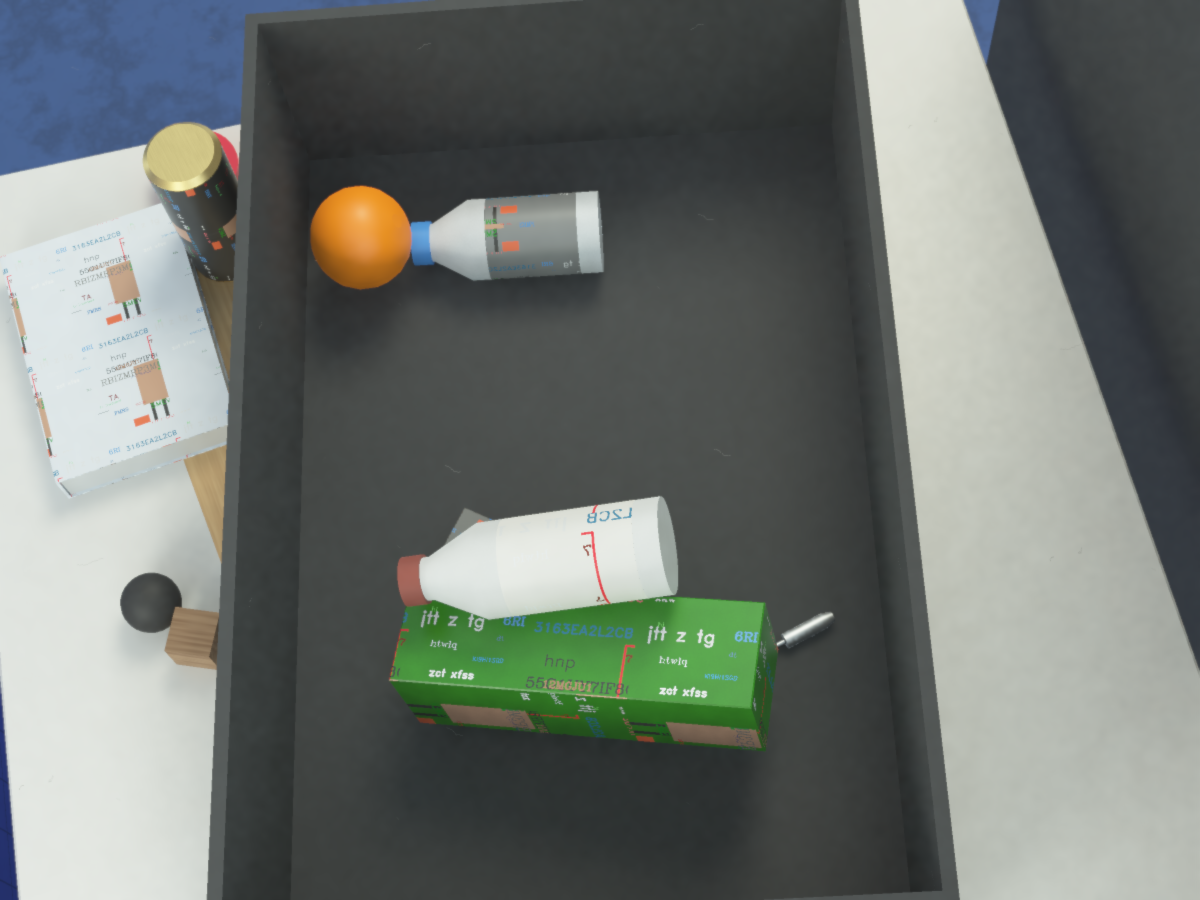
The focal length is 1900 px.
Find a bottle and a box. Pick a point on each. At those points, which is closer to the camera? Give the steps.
Bottle: pixel (515, 237), depth ≈ 130.4 cm
Box: pixel (596, 670), depth ≈ 111.9 cm
Compare the depths: 111.9 < 130.4
Closer to the camera: box
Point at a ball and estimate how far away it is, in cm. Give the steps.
Pixel: (150, 602)
Edges: (134, 628), (166, 576)
Apparent span = √((166 − 134)² + (628 − 576)²) = 61 px
True span ≈ 3.9 cm
Depth = focal length × true span / apparent span = 1900 × 3.9 / 61 = 121.5 cm
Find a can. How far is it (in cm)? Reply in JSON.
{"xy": [196, 194], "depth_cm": 125.6}
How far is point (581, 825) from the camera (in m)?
1.193
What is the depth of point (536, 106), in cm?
134.9
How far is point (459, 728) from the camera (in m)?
1.223
